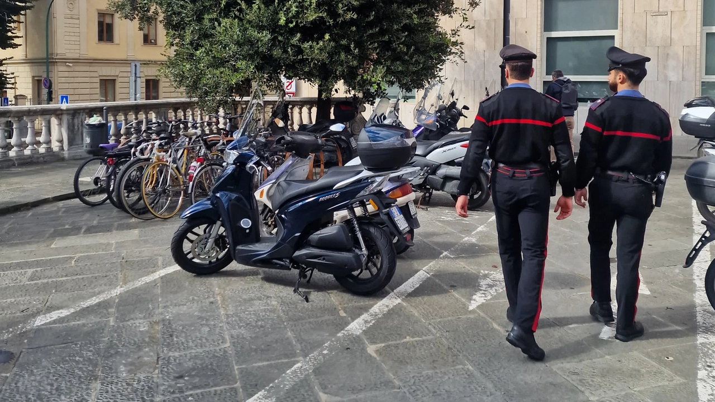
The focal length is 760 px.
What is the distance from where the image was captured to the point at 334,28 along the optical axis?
34.4ft

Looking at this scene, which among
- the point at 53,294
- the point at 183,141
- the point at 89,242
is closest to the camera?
the point at 53,294

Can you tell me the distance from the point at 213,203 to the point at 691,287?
362 cm

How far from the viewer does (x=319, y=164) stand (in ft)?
28.3

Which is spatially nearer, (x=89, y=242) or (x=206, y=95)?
(x=89, y=242)

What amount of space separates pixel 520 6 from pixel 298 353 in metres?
16.5

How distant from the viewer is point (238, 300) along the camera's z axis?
5309mm

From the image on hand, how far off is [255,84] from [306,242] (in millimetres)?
5122

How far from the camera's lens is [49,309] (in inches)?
204

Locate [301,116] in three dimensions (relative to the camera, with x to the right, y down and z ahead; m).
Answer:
(-1.19, -1.82, 16.38)

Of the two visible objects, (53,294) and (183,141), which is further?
(183,141)

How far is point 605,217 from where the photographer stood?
4.41m

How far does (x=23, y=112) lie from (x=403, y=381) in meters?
10.7

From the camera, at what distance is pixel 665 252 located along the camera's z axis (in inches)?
265

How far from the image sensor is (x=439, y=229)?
772 cm

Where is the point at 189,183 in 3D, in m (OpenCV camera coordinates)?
(-1.92, -0.20, 8.69)

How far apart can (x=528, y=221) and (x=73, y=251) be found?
4.47 meters

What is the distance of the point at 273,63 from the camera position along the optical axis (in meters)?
10.7

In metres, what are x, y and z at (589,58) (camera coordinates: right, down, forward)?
(5.66, -3.48, 18.67)

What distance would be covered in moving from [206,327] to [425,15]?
306 inches

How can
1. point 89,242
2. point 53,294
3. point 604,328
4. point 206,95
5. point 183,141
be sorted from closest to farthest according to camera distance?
point 604,328
point 53,294
point 89,242
point 183,141
point 206,95

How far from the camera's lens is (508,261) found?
14.5 ft

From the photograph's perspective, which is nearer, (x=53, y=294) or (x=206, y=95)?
(x=53, y=294)
